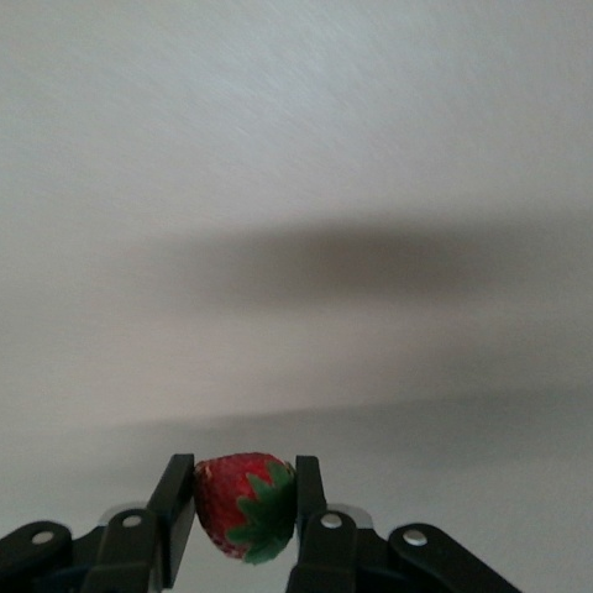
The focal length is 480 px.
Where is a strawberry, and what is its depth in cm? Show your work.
Pixel: (246, 504)
Opposite edges: (245, 454), (245, 561)
Apparent size = 561 - 454 = 107 px
True size ≈ 2.9 cm
Depth = focal length * true size / apparent size = 480 * 2.9 / 107 = 13.0 cm
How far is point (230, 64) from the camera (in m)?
0.155
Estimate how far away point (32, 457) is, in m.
0.212
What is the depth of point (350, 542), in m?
0.109
